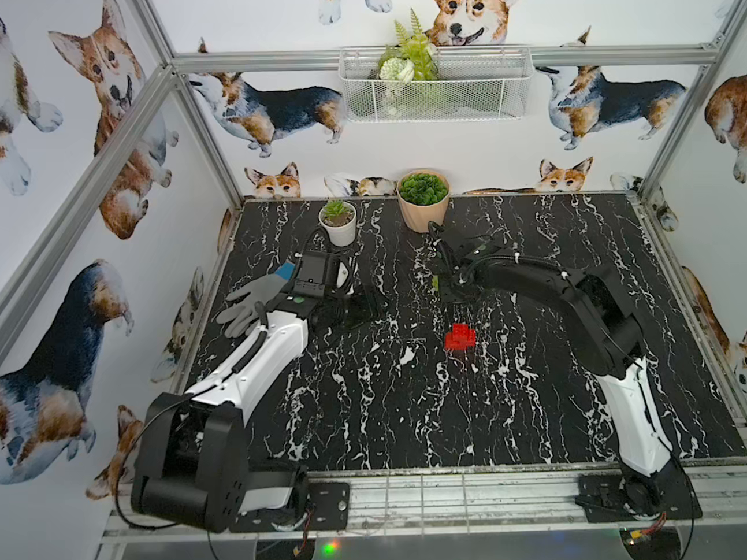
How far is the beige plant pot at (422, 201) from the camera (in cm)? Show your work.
True span ~ 13.1 cm
Edges: (396, 201), (449, 201)
Span in pixels = 449 - 396 = 53 px
Focal length ~ 430 px
Depth = focal length * true span / span in pixels = 430 * 13.1 / 53 = 106.3 cm
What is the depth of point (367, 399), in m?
0.874
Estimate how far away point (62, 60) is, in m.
0.673
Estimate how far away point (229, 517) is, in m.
0.441
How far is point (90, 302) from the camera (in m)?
0.709
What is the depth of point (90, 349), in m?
0.707
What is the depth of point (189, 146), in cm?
106.8
